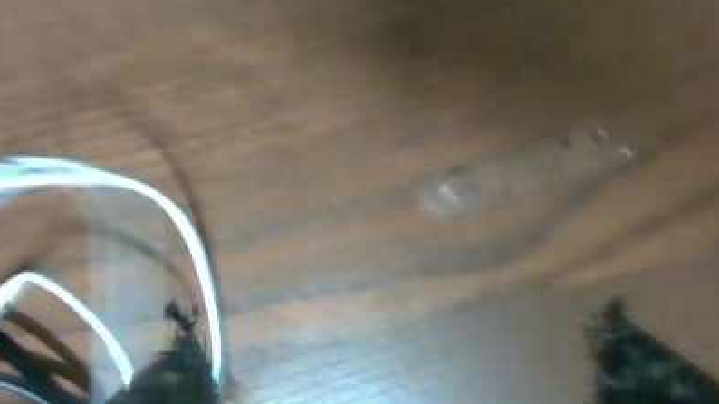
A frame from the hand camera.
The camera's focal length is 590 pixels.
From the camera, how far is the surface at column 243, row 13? 22.5 cm
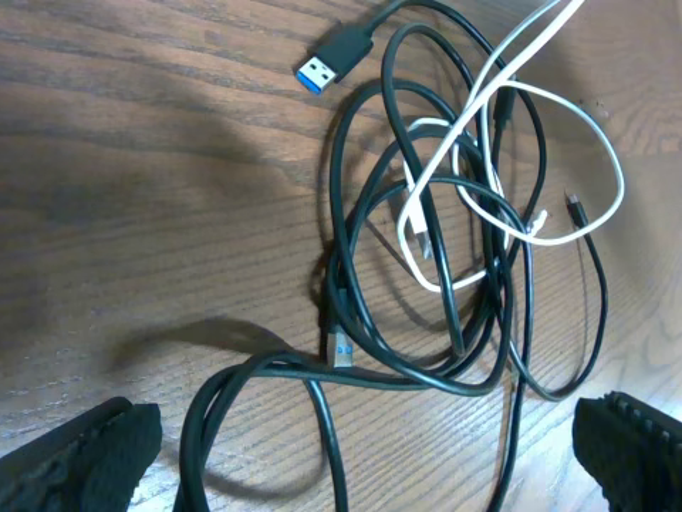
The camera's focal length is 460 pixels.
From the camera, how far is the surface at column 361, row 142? 20.7 cm
